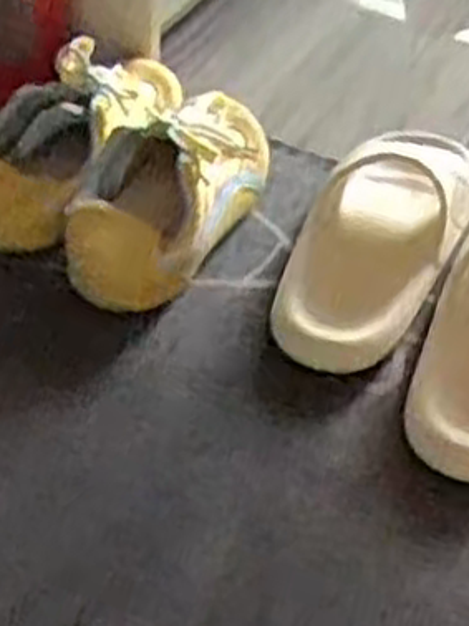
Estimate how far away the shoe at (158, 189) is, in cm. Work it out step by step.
Opposite edges: (241, 103), (81, 297)
True size across the line of sight ≈ 19.0 cm
Apparent size = √((241 - 81)² + (297 - 103)²) = 251 px
Focal length ≈ 1170 px
Depth = focal length × true size / apparent size = 1170 × 19.0 / 251 = 88.6 cm
